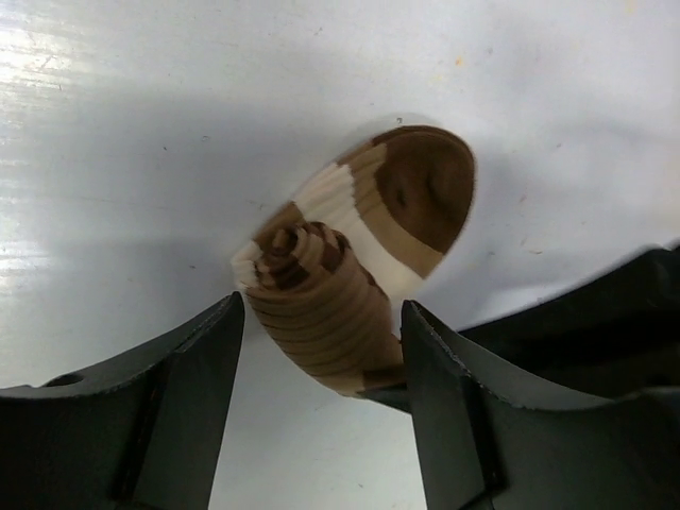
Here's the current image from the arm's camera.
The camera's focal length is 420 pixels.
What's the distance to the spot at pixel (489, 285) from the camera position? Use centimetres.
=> 25.1 centimetres
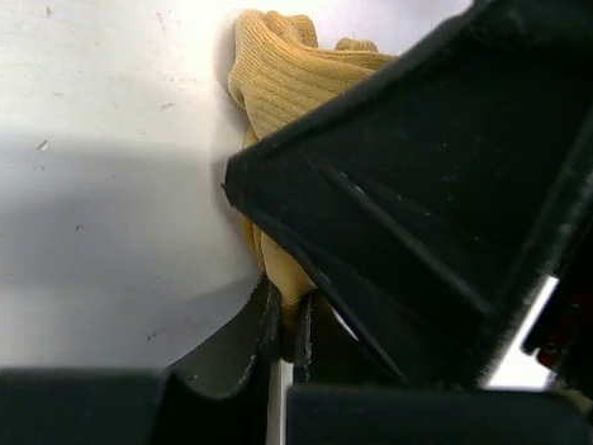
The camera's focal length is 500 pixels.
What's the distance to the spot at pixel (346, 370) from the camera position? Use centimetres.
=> 7.8 centimetres
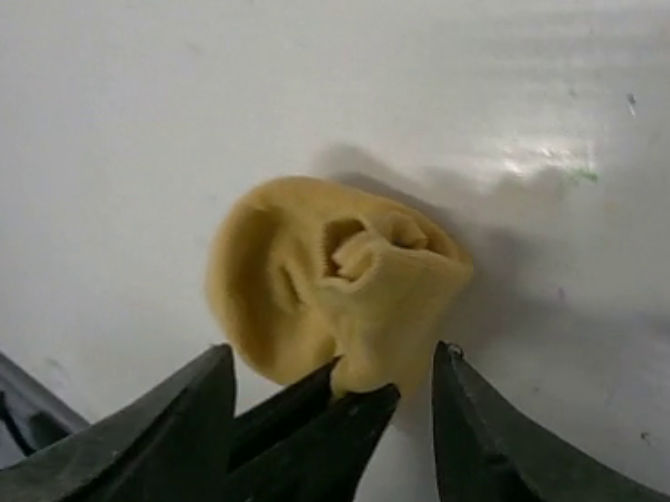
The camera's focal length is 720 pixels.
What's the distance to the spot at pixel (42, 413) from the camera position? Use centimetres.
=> 52.8 centimetres
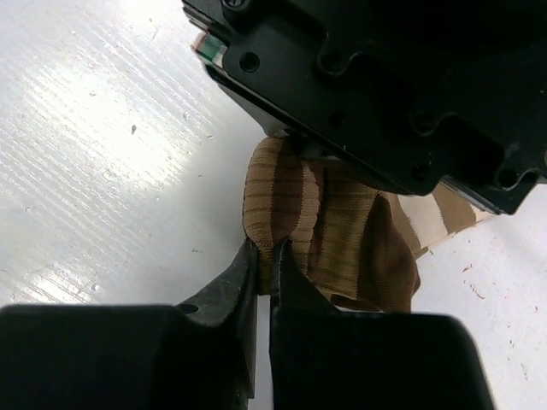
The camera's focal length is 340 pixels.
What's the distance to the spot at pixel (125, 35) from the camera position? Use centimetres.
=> 15.3 centimetres
